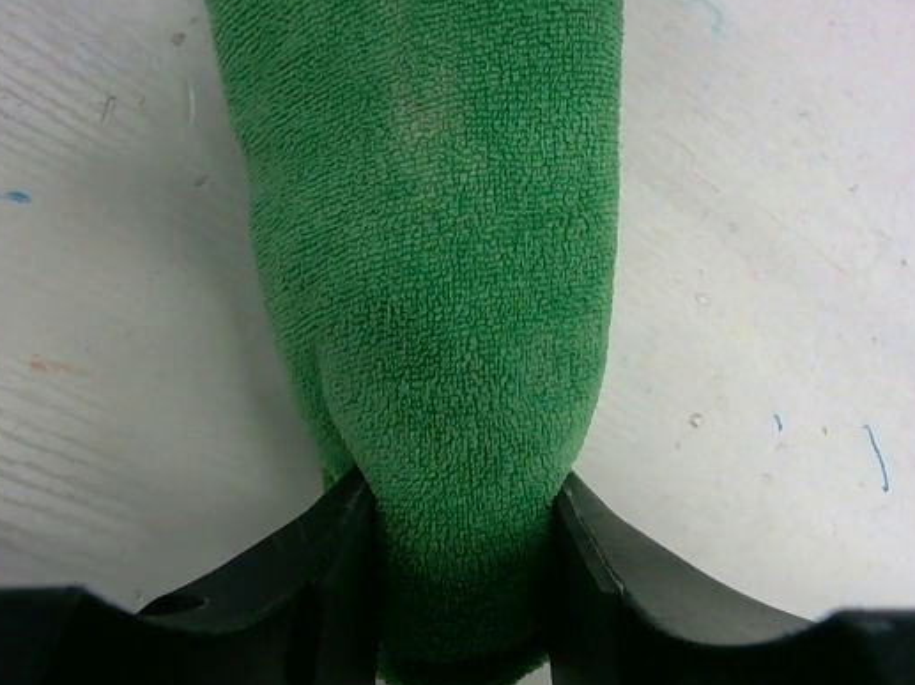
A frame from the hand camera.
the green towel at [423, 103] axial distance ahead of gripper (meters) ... 0.03
